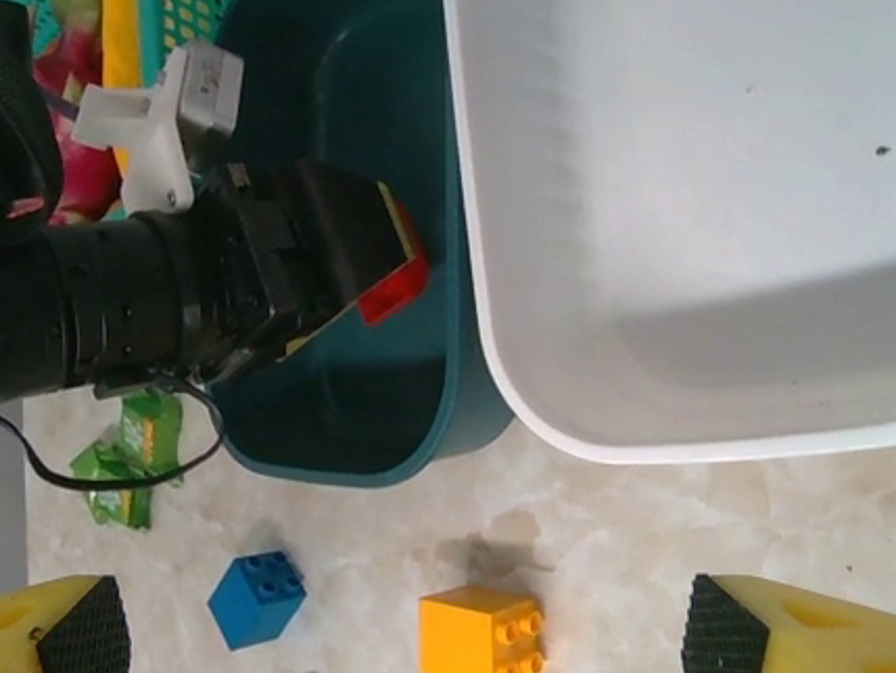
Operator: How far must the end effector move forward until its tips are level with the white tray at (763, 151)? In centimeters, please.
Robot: The white tray at (763, 151) is 21.0 cm ahead.
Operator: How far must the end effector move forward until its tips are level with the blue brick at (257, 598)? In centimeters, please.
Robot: The blue brick at (257, 598) is 24.6 cm ahead.
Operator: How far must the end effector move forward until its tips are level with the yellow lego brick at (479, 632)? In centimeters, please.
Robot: The yellow lego brick at (479, 632) is 16.4 cm ahead.
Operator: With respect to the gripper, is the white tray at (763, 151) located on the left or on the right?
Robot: Right, as far as I can tell.
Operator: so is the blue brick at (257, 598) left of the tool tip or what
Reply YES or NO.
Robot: YES
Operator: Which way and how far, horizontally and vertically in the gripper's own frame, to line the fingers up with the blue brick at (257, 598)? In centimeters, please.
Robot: The sideways and vertical offset from the gripper's axis to the blue brick at (257, 598) is 7.5 cm left and 24.7 cm down.
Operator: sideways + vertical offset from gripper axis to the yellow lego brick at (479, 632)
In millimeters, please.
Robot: The in-plane displacement from the gripper axis to the yellow lego brick at (479, 632) amounts to 30 mm right and 182 mm down.
